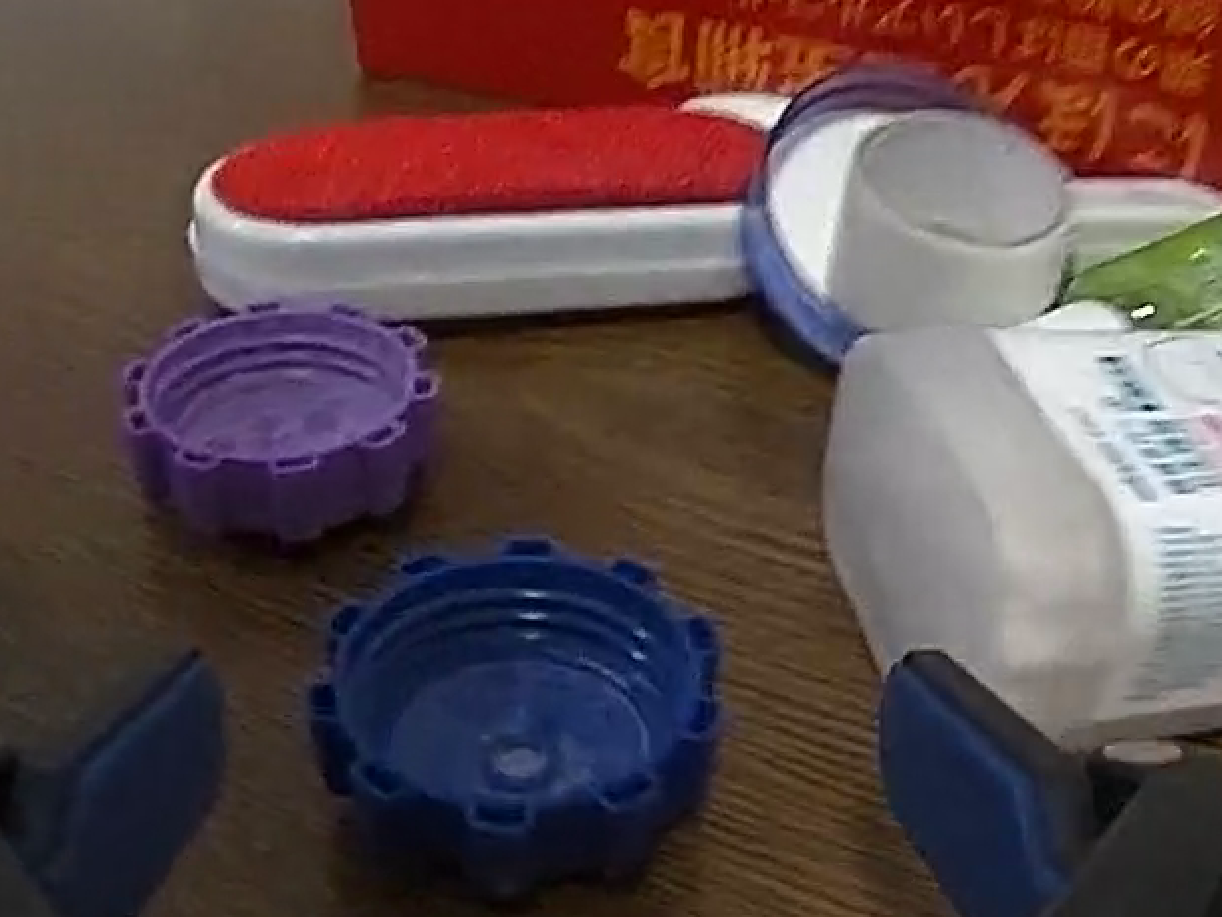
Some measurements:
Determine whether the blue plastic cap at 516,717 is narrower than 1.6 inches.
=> Nope
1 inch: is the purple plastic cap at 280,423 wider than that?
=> Yep
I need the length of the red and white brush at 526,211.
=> 4.4 inches
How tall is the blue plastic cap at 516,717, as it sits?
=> 0.9 inches
